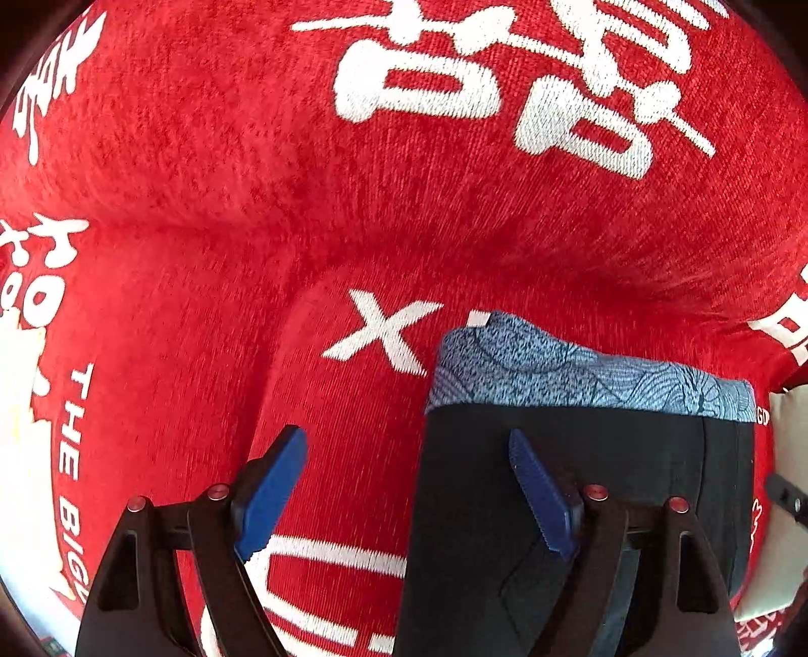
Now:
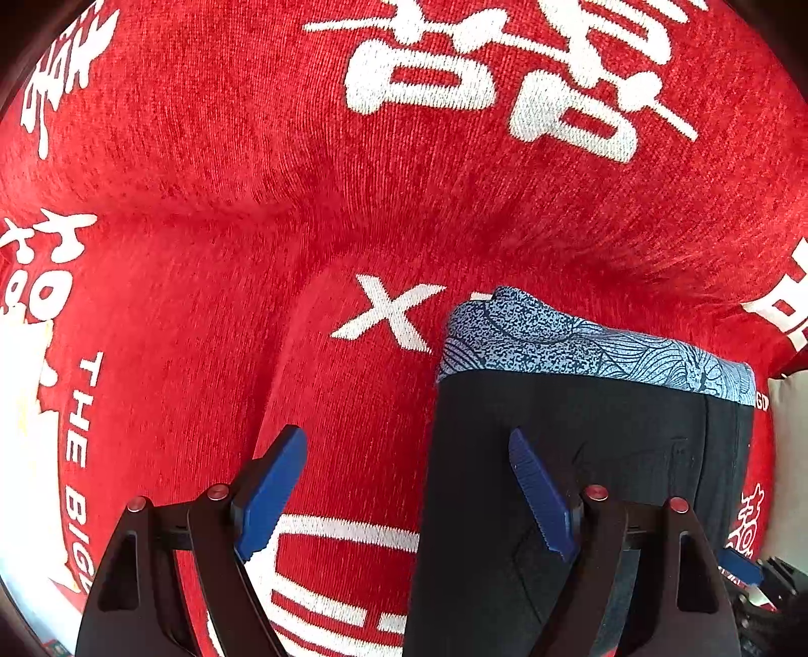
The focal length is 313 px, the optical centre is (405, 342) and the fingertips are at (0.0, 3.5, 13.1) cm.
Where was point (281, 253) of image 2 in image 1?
[272, 265]
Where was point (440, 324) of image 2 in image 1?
[435, 344]
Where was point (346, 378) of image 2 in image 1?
[338, 400]
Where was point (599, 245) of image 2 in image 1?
[606, 265]
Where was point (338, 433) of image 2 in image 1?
[328, 457]
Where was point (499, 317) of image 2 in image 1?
[490, 345]
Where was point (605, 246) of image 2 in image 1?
[612, 266]
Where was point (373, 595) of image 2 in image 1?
[364, 616]
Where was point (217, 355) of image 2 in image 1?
[206, 370]
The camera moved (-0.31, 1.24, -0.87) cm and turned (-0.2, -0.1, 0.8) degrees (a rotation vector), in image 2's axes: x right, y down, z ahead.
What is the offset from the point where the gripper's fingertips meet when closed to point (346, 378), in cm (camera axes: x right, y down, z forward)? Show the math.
Same point in image 1: (338, 400)
Lens distortion: small
Without the rotation = (338, 400) rotated by (0.2, 0.1, -0.8) degrees = (339, 400)
Shift in y = 400 - 378 = 22 px
Pixels from centre = 400 - 342 = 58 px
Depth = (focal length * move down - pixels from centre * move ahead) / shift = (313 * 1.24 - 58 * (-0.87)) / 22 = (388.12 - (-50.46)) / 22 = 438.58 / 22 = 19.9 cm
Right of the camera = (x - centre x) * depth / focal length = (346 - 405) * 19.9 / 313 = -3.8 cm
Down from the camera = (y - centre y) * depth / focal length = (378 - 342) * 19.9 / 313 = 2.3 cm
Offset = (right, down, depth) - fingertips = (-3.8, 2.3, 19.9) - (0.0, 3.5, 13.1) = (-3.8, -1.2, 6.8) cm
Between the fingers? no
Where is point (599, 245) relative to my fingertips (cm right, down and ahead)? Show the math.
Same point in image 1: (606, 265)
Lens distortion: too large to triangulate
Depth by eye ≈ 16.4 cm
Right of the camera ≈ 12.3 cm
Down from the camera ≈ -6.2 cm
Offset = (right, down, depth) - fingertips = (12.3, -6.2, 16.4) - (0.0, 3.5, 13.1) = (12.3, -9.7, 3.3) cm
Between the fingers? no
